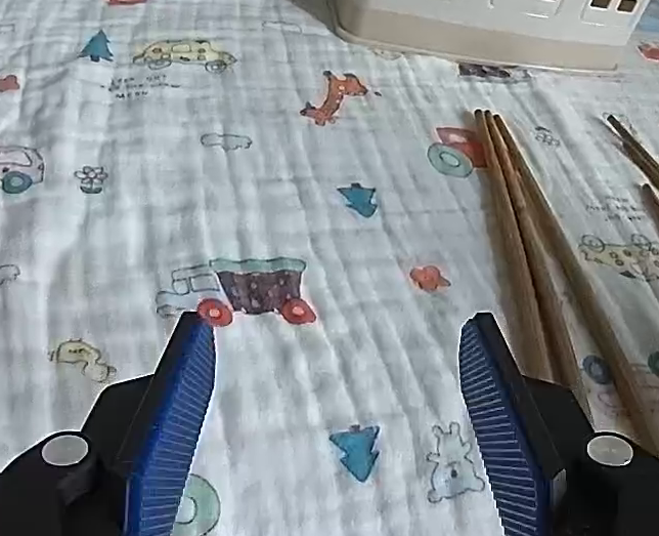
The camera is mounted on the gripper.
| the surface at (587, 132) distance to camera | 32.0 cm |
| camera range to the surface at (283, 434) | 19.2 cm |
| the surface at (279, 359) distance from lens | 20.8 cm |
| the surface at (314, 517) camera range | 17.7 cm |
